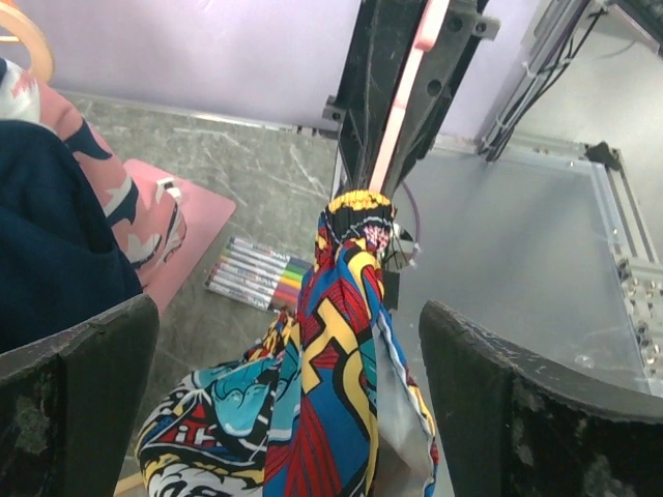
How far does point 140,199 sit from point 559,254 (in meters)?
0.687

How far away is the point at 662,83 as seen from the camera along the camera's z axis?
0.964 meters

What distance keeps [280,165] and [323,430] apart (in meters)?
0.707

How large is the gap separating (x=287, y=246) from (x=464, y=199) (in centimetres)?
34.3

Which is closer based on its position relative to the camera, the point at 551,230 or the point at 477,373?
the point at 477,373

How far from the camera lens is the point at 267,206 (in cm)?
76.0

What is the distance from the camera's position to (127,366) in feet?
0.391

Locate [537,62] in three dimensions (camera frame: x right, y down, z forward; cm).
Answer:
(33.0, -29.9, 73.6)

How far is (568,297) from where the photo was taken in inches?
29.31

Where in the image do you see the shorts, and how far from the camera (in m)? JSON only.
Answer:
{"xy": [349, 343], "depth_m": 0.165}

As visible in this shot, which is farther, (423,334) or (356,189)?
(356,189)

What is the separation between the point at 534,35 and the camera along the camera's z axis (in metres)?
0.733

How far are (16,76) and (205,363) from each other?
413mm

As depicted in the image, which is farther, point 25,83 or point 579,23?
point 579,23

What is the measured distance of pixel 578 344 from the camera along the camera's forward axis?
699 millimetres

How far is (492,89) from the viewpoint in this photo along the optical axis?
0.833 m

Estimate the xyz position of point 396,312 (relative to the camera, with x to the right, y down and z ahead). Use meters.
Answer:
(0.096, 0.096, 0.682)

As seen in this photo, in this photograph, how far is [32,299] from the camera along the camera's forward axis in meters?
0.302
